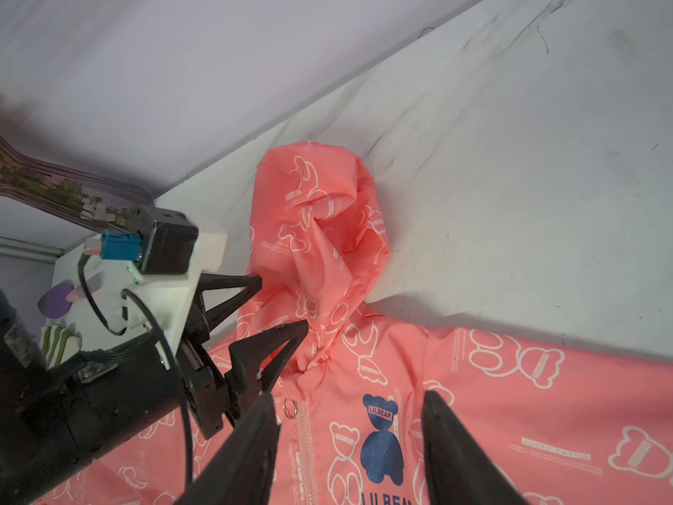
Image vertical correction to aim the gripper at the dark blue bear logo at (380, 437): Down
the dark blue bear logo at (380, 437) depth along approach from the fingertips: 105 millimeters
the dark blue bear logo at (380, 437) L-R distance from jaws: 32 millimeters to the right
